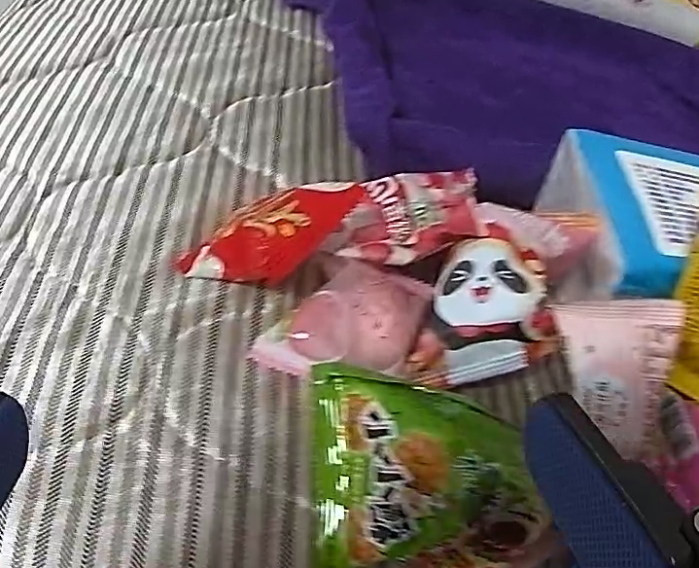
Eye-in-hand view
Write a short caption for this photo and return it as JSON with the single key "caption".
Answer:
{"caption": "Colourful wrapped snacks on a striped quilted cover"}
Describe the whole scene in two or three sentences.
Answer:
Several colourful snack-style packets, including red, pink and green ones and one with a panda design, lie together on a striped, quilted cover. A purple cloth and a blue and white package are behind and beside them. Parts of a dark gripper show at the left and right edges.
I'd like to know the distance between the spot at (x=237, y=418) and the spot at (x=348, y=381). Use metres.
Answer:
0.045
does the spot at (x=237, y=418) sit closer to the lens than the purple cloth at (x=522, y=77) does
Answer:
Yes
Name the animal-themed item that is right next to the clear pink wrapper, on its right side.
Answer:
The panda packet
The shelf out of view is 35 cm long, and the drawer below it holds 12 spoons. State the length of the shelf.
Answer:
35 cm
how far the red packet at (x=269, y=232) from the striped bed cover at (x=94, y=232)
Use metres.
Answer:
0.092
